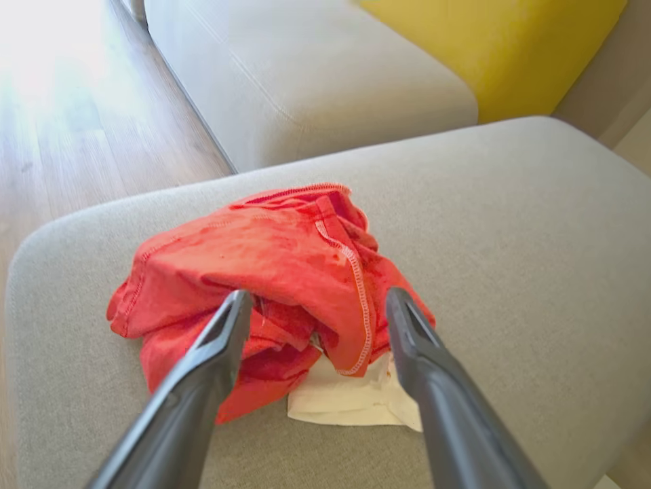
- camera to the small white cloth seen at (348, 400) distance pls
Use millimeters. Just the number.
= 305
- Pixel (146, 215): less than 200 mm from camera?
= no
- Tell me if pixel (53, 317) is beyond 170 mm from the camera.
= yes
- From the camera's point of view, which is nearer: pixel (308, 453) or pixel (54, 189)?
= pixel (308, 453)
